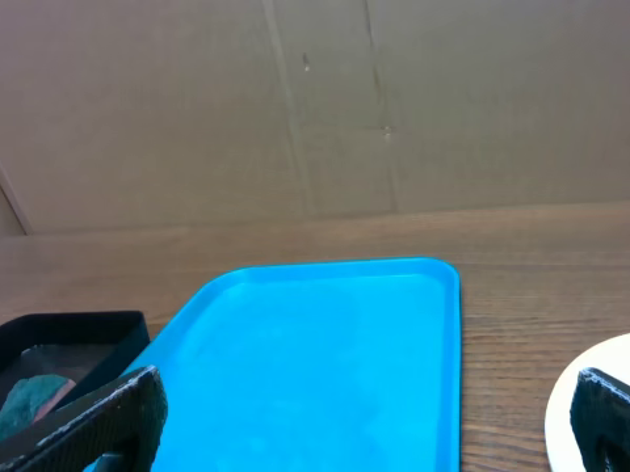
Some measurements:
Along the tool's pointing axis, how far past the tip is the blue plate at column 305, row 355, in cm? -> around 23.0 centimeters
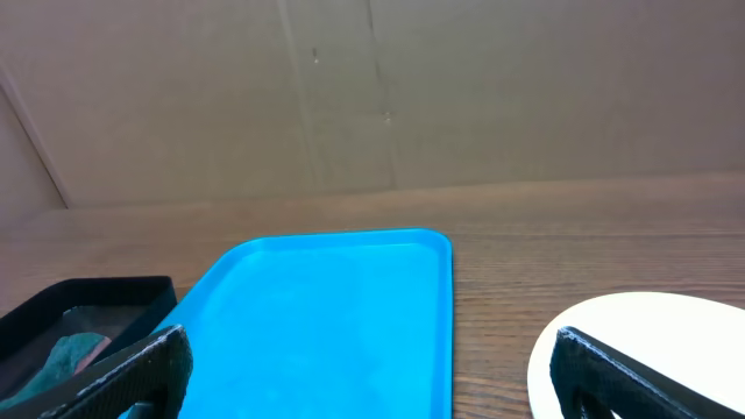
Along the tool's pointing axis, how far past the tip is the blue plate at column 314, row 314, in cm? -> around 23.2 centimeters
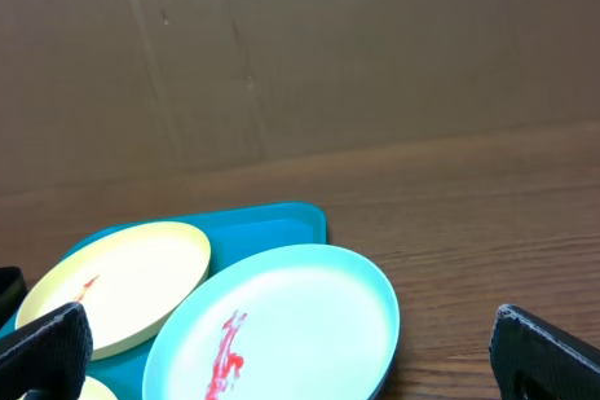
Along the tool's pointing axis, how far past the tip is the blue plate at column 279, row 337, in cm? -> around 16.6 centimeters
